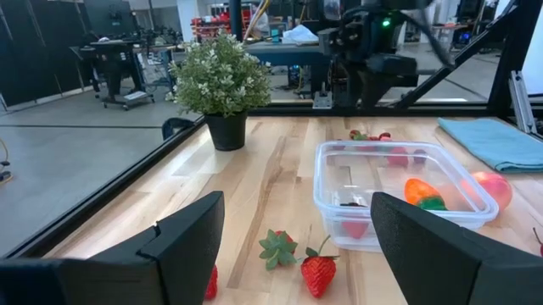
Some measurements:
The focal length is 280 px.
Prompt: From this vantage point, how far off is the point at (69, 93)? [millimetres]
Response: 3654 millimetres

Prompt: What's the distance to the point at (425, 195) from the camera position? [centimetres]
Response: 32 centimetres

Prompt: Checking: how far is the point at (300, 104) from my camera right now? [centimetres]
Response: 73 centimetres

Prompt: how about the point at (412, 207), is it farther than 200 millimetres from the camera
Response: No

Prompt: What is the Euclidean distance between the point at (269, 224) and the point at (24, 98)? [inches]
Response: 171 inches

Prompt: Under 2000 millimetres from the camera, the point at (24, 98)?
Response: No

